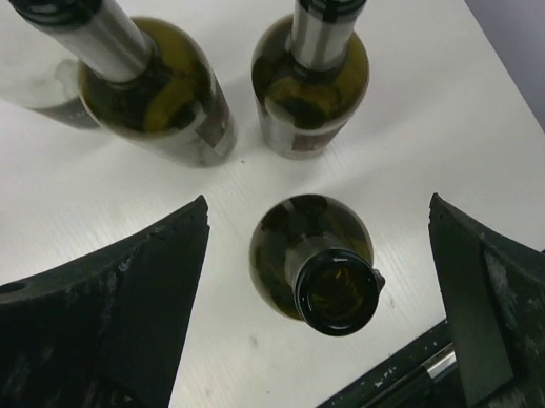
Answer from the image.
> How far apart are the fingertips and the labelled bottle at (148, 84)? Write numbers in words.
Twelve centimetres
